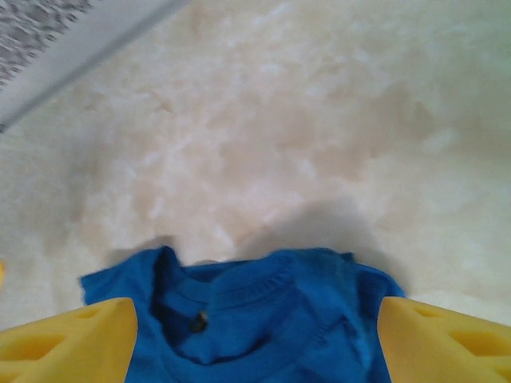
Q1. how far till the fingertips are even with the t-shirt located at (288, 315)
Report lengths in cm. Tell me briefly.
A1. 6.1 centimetres.

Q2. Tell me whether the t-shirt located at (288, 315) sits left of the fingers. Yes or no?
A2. no

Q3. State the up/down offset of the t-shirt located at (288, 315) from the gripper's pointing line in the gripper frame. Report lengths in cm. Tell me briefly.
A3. 6.6 centimetres down.

